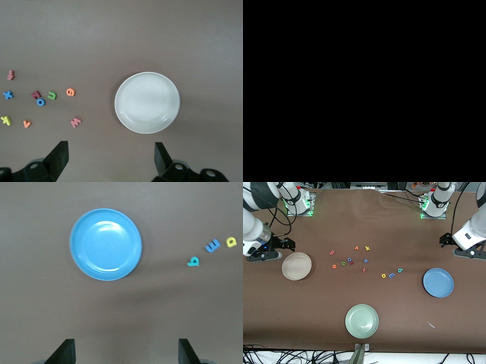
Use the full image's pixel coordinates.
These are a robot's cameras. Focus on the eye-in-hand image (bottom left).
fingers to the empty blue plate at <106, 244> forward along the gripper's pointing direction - 13.7 inches
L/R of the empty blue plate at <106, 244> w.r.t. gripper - left
